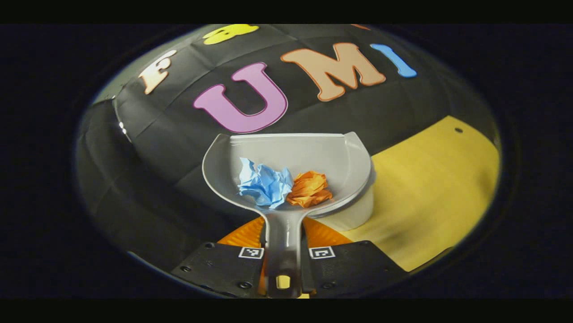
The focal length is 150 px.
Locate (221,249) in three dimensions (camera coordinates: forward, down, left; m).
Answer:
(0.066, 0.059, 0.039)

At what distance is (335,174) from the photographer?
166 mm

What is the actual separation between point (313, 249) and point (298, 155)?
5.14 inches

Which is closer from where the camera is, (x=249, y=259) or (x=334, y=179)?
(x=249, y=259)

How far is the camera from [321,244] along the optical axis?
0.080 m

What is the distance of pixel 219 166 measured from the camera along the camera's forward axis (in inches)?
6.64

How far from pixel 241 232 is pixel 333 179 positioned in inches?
4.76

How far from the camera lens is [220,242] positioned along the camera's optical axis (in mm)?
75

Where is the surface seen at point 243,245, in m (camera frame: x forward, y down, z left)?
(0.081, 0.063, 0.029)

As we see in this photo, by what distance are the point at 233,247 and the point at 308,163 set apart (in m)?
0.135

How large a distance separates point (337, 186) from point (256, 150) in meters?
0.114

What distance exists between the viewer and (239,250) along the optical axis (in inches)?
2.67

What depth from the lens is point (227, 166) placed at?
0.579 ft

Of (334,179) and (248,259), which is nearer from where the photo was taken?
(248,259)

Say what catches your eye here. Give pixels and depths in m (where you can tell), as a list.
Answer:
- yellow counter (430, 189)
- orange paper ball (310, 189)
- dustpan (291, 156): 0.178 m
- white garbage bin (354, 211)
- blue paper ball (263, 185)

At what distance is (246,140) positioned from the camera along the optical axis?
0.628 feet

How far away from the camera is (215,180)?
5.86 inches

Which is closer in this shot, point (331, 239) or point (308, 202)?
point (331, 239)
